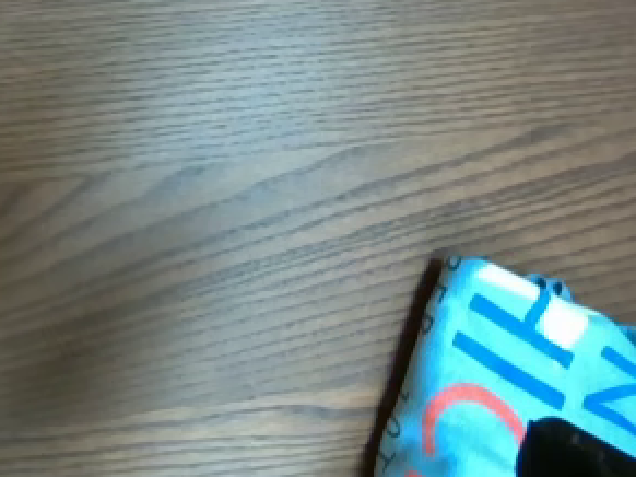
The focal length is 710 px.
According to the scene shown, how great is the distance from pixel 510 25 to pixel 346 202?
122 millimetres

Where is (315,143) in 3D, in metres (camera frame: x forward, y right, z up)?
(0.355, -0.002, 0.047)

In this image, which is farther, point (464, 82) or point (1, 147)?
point (464, 82)

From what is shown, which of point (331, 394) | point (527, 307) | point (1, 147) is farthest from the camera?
point (331, 394)

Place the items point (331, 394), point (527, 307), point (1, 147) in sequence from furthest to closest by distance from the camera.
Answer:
point (331, 394), point (527, 307), point (1, 147)

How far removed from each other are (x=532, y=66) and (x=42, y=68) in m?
0.244

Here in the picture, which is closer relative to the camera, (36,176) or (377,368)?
(36,176)

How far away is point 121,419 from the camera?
0.345m

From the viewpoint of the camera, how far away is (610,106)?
392mm

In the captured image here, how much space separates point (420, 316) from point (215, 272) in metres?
0.107

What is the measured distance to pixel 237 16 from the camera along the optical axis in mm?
338

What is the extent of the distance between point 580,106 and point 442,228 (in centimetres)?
9.5

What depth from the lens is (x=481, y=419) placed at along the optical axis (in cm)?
33.2

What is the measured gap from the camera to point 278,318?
1.179 feet

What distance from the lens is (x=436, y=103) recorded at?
0.368 meters

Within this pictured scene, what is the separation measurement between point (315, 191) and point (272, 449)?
13.1 centimetres

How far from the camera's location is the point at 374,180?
36.4 cm

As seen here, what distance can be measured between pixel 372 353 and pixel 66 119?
192 mm

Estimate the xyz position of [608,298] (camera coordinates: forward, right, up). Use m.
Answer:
(0.404, 0.147, -0.030)

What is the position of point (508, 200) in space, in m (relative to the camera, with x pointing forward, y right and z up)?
(0.384, 0.094, 0.020)

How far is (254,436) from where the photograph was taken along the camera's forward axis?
0.363 metres

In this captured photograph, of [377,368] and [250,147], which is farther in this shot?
[377,368]

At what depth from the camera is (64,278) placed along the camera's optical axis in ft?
1.083
